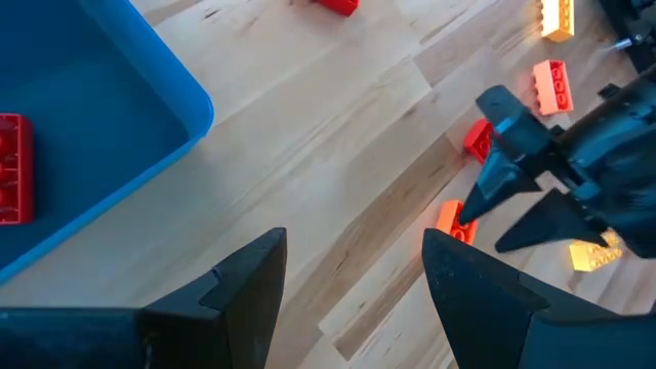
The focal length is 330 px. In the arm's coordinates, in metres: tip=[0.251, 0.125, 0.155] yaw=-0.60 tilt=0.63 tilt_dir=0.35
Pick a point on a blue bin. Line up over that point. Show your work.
Blue bin: pixel (115, 104)
Going straight down, the gripper lands at: (260, 240)
Gap right in the image ≈ -0.108 m
Gap up in the image ≈ 0.098 m
Image right, in the arm's axes = (cos(yaw), sin(yaw)) = (cos(-0.60), sin(-0.60)) = (0.825, -0.565)
Image up, in the arm's axes = (-sin(yaw), cos(yaw)) = (0.565, 0.825)
Move = gap right * image right + gap up * image up = -0.108 * (0.825, -0.565) + 0.098 * (0.565, 0.825) = (-0.034, 0.142) m
Target = tip + move = (0.251, 0.125) + (-0.034, 0.142) = (0.217, 0.267) m
Distance to move = sqrt((-0.034)^2 + 0.142^2) = 0.146 m
Already lined up (within 0.02 m)? 0.146 >= 0.02, so no
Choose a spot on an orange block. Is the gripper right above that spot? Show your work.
Orange block: pixel (551, 82)
Going straight down, the gripper lands at: (260, 240)
Gap right in the image ≈ 0.349 m
Gap up in the image ≈ 0.191 m
Image right, in the arm's axes = (cos(yaw), sin(yaw)) = (cos(-0.60), sin(-0.60)) = (0.825, -0.565)
Image up, in the arm's axes = (-sin(yaw), cos(yaw)) = (0.565, 0.825)
Move = gap right * image right + gap up * image up = 0.349 * (0.825, -0.565) + 0.191 * (0.565, 0.825) = (0.396, -0.040) m
Target = tip + move = (0.251, 0.125) + (0.396, -0.040) = (0.647, 0.085) m
Distance to move = sqrt(0.396^2 + (-0.040)^2) = 0.398 m
Lined up (within 0.02 m)? 0.398 >= 0.02, so no
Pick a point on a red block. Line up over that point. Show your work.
Red block: pixel (16, 210)
Going straight down, the gripper lands at: (260, 240)
Gap right in the image ≈ -0.150 m
Gap up in the image ≈ 0.019 m
Image right, in the arm's axes = (cos(yaw), sin(yaw)) = (cos(-0.60), sin(-0.60)) = (0.825, -0.565)
Image up, in the arm's axes = (-sin(yaw), cos(yaw)) = (0.565, 0.825)
Move = gap right * image right + gap up * image up = -0.150 * (0.825, -0.565) + 0.019 * (0.565, 0.825) = (-0.113, 0.100) m
Target = tip + move = (0.251, 0.125) + (-0.113, 0.100) = (0.138, 0.225) m
Distance to move = sqrt((-0.113)^2 + 0.100^2) = 0.151 m
Already lined up (within 0.02 m)? 0.151 >= 0.02, so no
